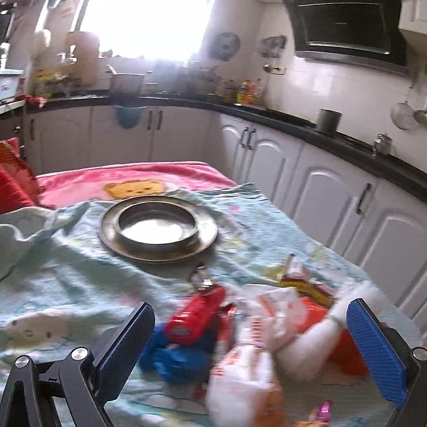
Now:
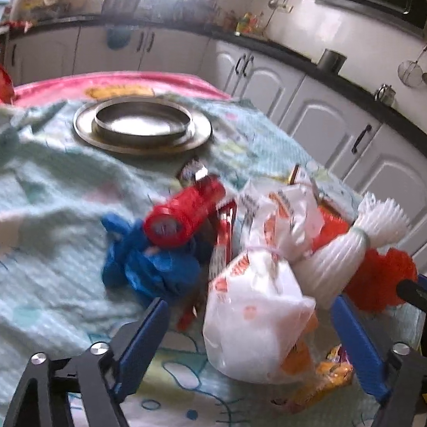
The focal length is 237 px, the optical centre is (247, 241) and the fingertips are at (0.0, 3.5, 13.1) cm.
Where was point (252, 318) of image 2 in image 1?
[236, 394]
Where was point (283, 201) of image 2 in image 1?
[269, 301]
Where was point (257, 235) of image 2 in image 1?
[247, 332]
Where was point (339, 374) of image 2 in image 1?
out of view
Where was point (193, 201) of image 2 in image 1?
[200, 308]
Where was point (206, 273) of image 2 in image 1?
[213, 360]
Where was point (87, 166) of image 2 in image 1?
[116, 274]
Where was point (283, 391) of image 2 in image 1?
out of view
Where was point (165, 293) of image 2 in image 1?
[181, 376]
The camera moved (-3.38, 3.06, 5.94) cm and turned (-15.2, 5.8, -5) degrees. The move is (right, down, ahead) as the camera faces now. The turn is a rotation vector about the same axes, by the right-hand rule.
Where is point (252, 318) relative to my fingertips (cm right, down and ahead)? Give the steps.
Match in image 1: (236, 394)
Lens distortion: too large to triangulate
Estimated depth ~ 10.2 cm
Right of the camera ~ 0.2 cm
Down from the camera ~ 3.5 cm
From the fingertips = (right, down, depth) - fingertips = (0.2, 3.5, 10.2) - (0.0, 3.5, 13.1) = (0.2, 0.0, -2.9) cm
Would the fingertips close on that exact spot? maybe
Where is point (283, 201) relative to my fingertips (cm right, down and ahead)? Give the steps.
Match in image 1: (269, 301)
Lens distortion: small
Without the rotation = (269, 301) rotated by (15.2, -5.8, 5) degrees = (242, 237)
Shift in x = 242 - 283 = -41 px
Pixels from centre = 242 - 247 = -5 px
Depth = (focal length * move right - pixels from centre * move ahead) / shift = (237 * (-3.38) - (-5) * 5.94) / (-41) = (-801.06 - (-29.7)) / (-41) = -771.36 / (-41) = 18.8 cm
Right of the camera = (x - centre x) * depth / focal length = (283 - 247) * 18.8 / 237 = 2.9 cm
Down from the camera = (y - centre y) * depth / focal length = (201 - 241) * 18.8 / 237 = -3.2 cm
From the fingertips = (right, down, depth) - fingertips = (2.9, -3.2, 18.8) - (0.0, 3.5, 13.1) = (2.9, -6.7, 5.7) cm
Would the fingertips close on that exact spot? no
